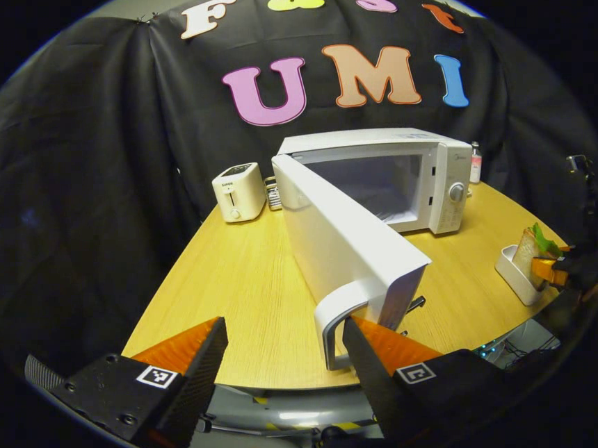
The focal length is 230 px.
Q1. How far off is pixel (245, 184) from whoever took this picture, in millimeters? Just the number.
A1. 622

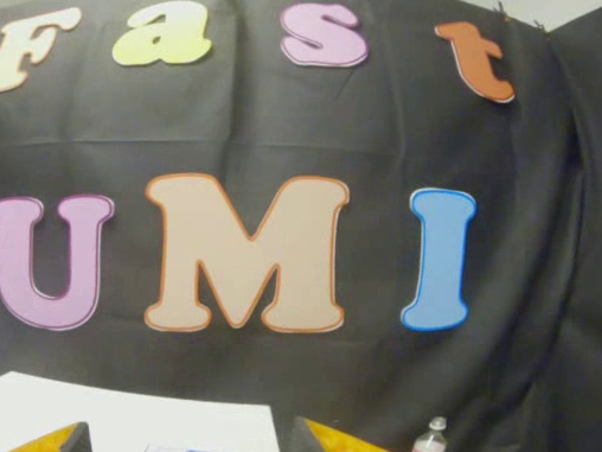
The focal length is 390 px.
Q2. How far off is pixel (30, 71) from whoever took this picture, in millimeters? Just the number.
A2. 668

